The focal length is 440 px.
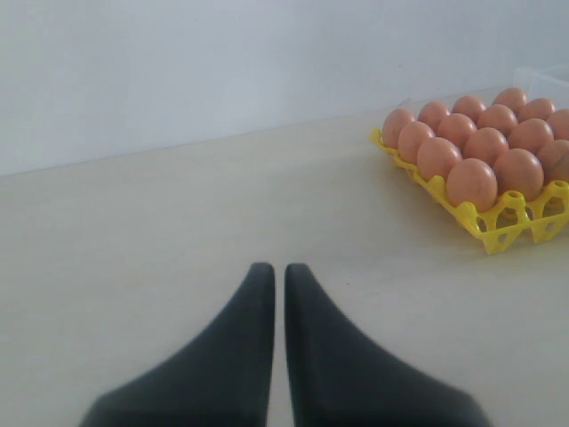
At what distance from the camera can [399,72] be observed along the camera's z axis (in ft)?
2.367

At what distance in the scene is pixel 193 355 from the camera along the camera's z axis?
70 mm

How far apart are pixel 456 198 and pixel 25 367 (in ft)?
1.265

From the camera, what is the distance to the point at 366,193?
493 millimetres

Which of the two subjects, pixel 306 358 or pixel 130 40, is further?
pixel 130 40

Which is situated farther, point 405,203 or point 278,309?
point 405,203

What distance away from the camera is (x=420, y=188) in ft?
1.602

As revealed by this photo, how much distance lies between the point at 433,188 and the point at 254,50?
350 mm

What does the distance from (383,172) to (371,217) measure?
0.099m

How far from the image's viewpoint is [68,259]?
45.9cm

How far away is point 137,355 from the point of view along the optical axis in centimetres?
34.3

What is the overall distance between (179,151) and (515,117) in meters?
0.448

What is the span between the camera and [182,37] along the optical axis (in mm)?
604

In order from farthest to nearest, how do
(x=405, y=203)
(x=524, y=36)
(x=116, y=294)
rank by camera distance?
(x=524, y=36), (x=405, y=203), (x=116, y=294)

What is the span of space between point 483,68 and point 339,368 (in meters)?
0.809

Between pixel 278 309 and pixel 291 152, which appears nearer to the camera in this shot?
pixel 278 309

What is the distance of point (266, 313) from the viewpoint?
0.087 m

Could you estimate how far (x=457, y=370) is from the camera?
11.76 inches

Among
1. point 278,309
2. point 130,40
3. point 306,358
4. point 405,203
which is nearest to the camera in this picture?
point 306,358

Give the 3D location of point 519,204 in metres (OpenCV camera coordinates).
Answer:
(0.198, 0.009, 0.369)

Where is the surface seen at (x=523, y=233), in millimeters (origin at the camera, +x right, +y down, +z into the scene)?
(216, 36, 397)

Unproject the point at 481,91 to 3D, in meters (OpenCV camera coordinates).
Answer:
(0.348, -0.180, 0.774)

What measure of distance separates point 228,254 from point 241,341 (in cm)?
36.1
